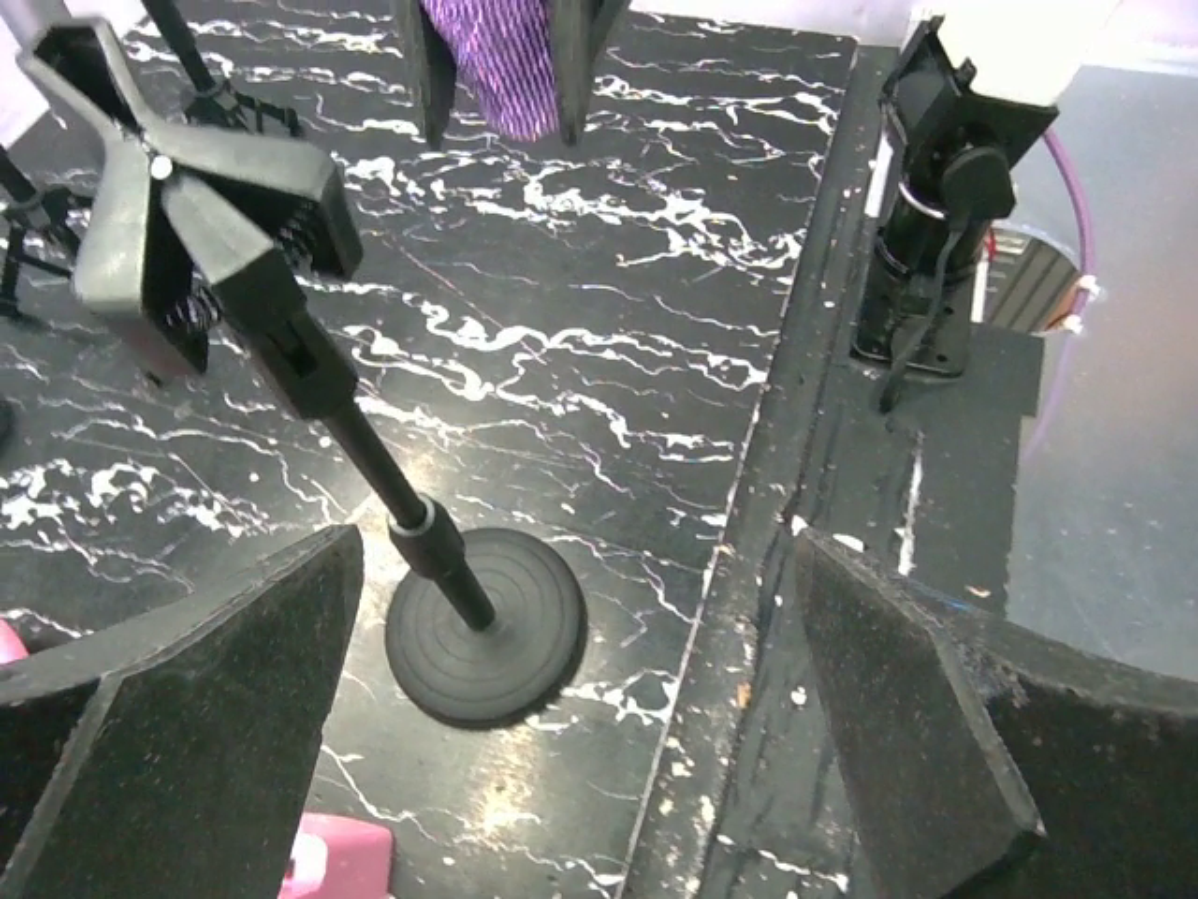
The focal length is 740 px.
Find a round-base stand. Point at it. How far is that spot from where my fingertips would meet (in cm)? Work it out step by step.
Where the fingertips would meet: pixel (576, 545), depth ≈ 14.9 cm
Round-base stand: pixel (483, 678), depth ≈ 37.5 cm
Forward = object depth - fingertip depth = 37.5 - 14.9 = 22.6 cm
Right of the fingertips ≈ -5.0 cm
Down from the fingertips ≈ 9.6 cm
Straight-line distance = √(forward² + right² + down²) = √(22.6² + (-5.0)² + 9.6²) = 25.1 cm
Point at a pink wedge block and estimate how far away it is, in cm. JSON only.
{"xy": [339, 853], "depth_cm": 30.7}
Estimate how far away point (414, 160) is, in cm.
60.0
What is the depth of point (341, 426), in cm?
20.8
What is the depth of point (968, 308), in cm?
47.9
